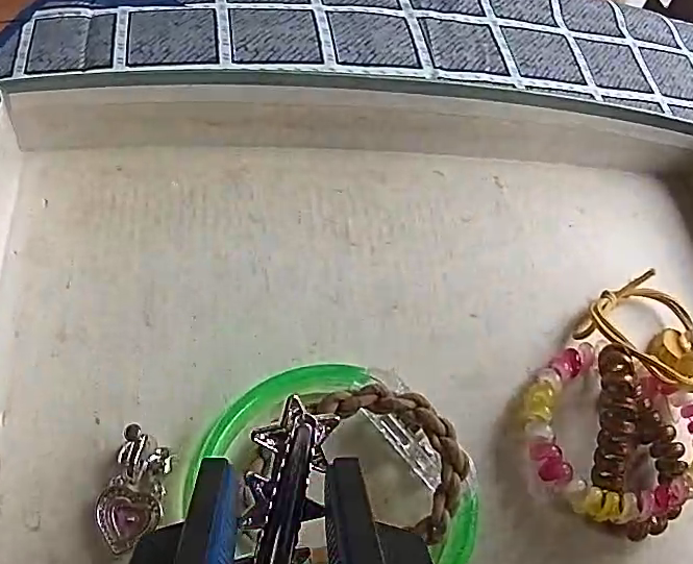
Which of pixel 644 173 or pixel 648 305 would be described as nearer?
pixel 648 305

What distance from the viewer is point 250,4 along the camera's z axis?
26.6cm

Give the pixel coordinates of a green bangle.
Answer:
(234, 424)

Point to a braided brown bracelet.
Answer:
(422, 424)

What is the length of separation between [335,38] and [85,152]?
0.118 meters

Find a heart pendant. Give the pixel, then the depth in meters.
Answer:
(124, 508), 0.154 meters

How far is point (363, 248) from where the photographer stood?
21.3cm

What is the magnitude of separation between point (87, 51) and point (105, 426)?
0.159 meters

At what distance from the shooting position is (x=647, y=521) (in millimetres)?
167

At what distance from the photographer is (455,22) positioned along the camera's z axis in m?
0.286

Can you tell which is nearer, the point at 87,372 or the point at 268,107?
the point at 87,372

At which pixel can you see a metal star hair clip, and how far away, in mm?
(275, 538), 120 mm

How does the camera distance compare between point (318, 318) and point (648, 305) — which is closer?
point (318, 318)

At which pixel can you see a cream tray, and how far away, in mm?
[327, 246], 211 mm

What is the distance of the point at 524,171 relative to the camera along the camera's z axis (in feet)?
0.805

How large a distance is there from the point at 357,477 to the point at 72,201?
14.6 cm

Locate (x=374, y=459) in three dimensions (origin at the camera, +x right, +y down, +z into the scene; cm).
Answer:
(0.8, 5.0, 17.7)

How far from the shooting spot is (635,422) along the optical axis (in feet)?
0.584

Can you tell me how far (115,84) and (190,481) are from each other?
4.98 inches

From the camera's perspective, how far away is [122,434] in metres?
0.169

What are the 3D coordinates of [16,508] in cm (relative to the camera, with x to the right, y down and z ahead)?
(-9.0, 6.2, 15.3)

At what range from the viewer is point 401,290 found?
0.681ft
